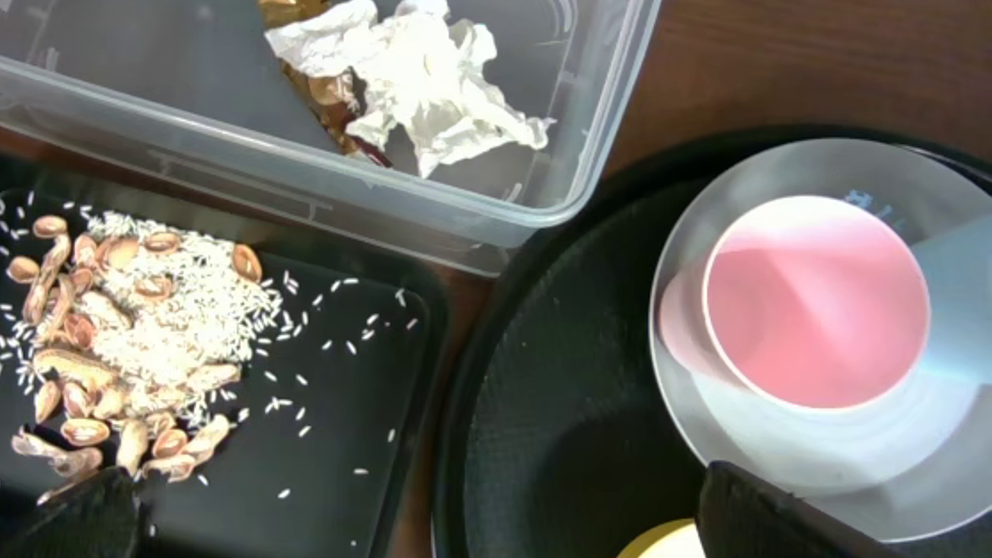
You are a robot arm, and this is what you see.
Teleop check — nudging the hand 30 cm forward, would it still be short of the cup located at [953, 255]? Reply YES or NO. NO
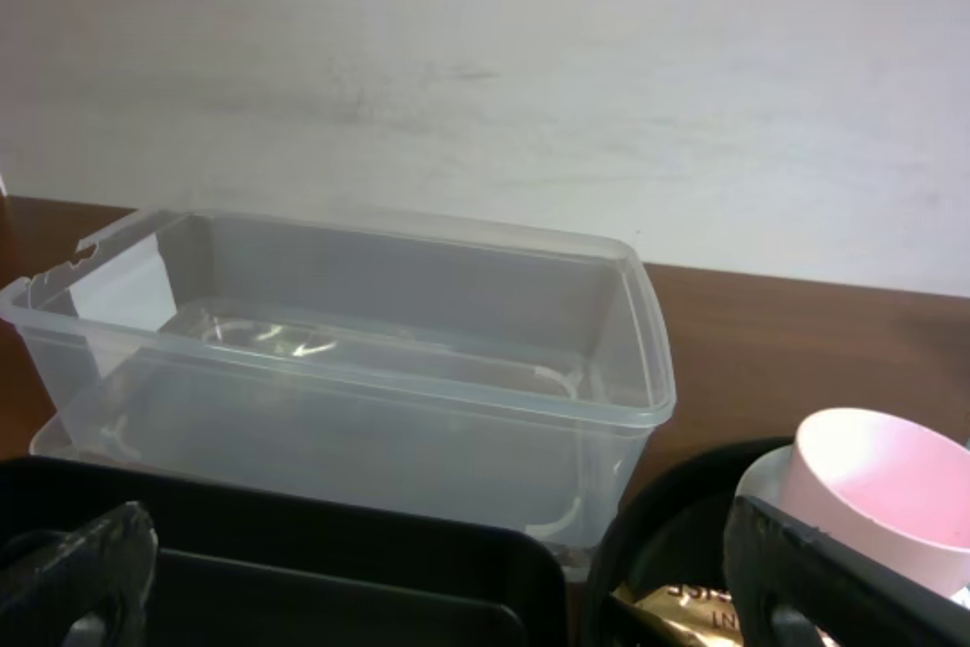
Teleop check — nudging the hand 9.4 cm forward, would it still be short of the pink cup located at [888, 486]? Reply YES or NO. YES
